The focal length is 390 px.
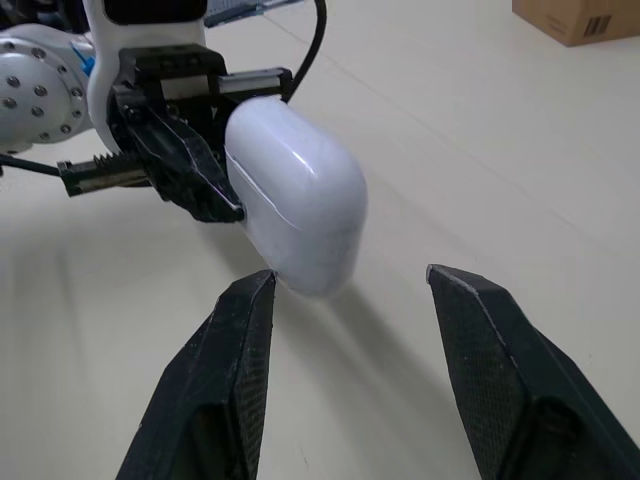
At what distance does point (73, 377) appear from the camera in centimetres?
22.4

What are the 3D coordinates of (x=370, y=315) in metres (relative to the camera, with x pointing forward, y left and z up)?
(0.239, -0.030, -0.045)

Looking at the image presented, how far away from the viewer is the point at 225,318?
73 millimetres

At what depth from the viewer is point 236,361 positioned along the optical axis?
2.51 inches

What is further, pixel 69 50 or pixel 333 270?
pixel 69 50

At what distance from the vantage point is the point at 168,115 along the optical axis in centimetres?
15.2

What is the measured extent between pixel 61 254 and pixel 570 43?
55.0cm

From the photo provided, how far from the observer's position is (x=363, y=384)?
0.210 meters

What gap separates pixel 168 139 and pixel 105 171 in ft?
0.120

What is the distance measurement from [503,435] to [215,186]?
0.293 ft

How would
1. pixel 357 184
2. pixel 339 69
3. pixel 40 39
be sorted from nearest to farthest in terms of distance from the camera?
pixel 357 184
pixel 40 39
pixel 339 69

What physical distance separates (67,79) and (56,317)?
149 millimetres

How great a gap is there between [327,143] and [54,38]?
0.695 feet

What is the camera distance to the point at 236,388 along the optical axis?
0.061 meters

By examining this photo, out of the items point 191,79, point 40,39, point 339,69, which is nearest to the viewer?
point 191,79

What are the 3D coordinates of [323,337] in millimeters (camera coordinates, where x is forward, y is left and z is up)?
(231, -1, -57)

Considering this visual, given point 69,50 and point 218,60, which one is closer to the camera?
point 218,60

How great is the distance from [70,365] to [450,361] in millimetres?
232

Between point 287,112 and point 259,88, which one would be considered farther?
point 259,88

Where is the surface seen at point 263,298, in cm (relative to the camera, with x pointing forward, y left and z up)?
(8.8, 1.3, -1.3)

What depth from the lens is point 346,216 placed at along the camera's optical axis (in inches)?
3.21

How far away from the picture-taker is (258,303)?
0.081 metres

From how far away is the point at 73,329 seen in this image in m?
0.247
